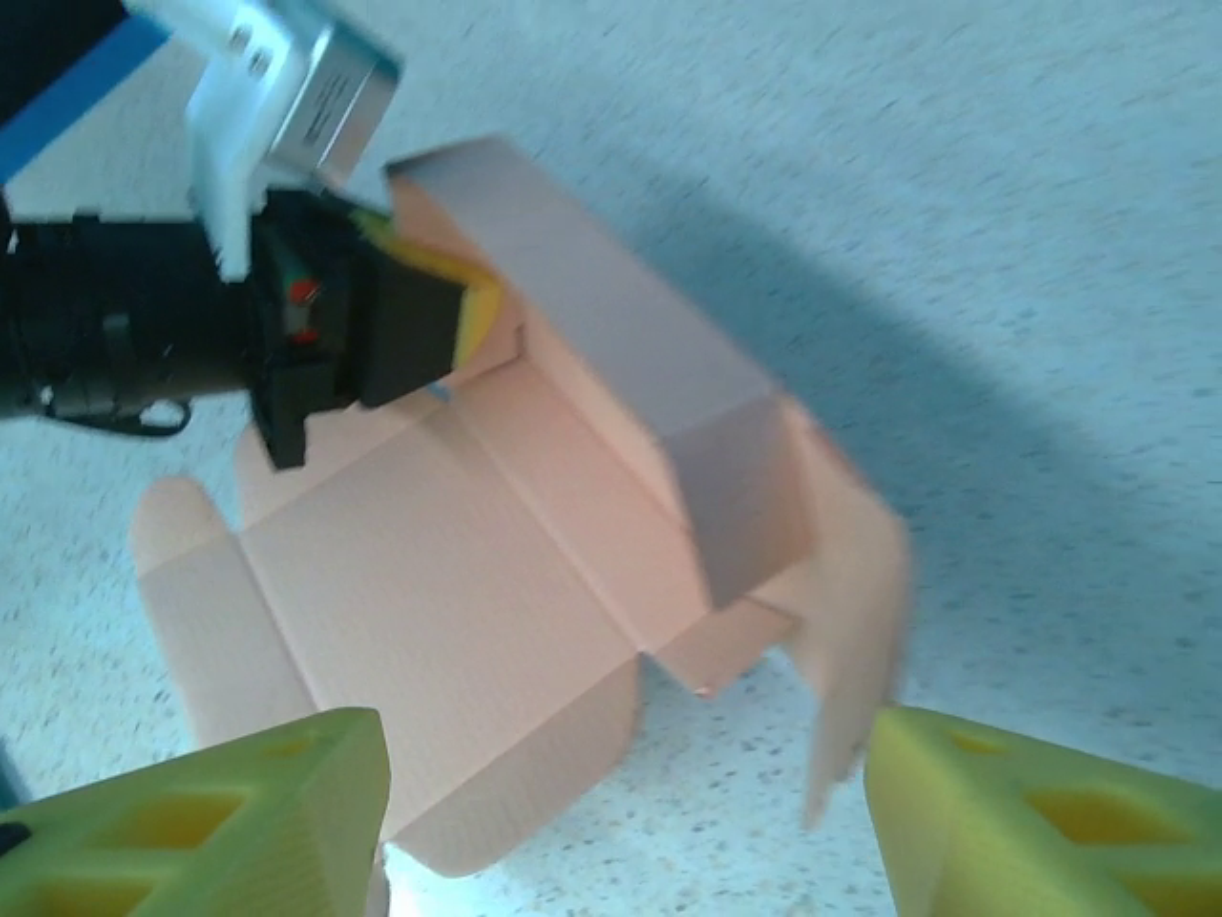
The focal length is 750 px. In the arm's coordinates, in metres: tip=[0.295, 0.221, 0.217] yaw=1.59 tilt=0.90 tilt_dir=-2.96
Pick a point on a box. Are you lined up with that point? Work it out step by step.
Box: at (518, 612)
Going straight down, the gripper lands at: (731, 781)
Gap right in the picture ≈ -0.066 m
Gap up in the picture ≈ 0.053 m
Picture right, in the arm's axes = (cos(yaw), sin(yaw)) = (cos(1.59), sin(1.59)) = (-0.019, 1.000)
Picture up, in the arm's axes = (-sin(yaw), cos(yaw)) = (-1.000, -0.019)
Move = gap right × picture right + gap up × picture up = -0.066 × (-0.019, 1.000) + 0.053 × (-1.000, -0.019) = (-0.052, -0.067) m
Goal = tip + move = (0.295, 0.221) + (-0.052, -0.067) = (0.243, 0.154) m
Length of the move = √((-0.052)² + (-0.067)²) = 0.085 m
Lined up (within 0.02 m)? 0.085 ≥ 0.02, so no
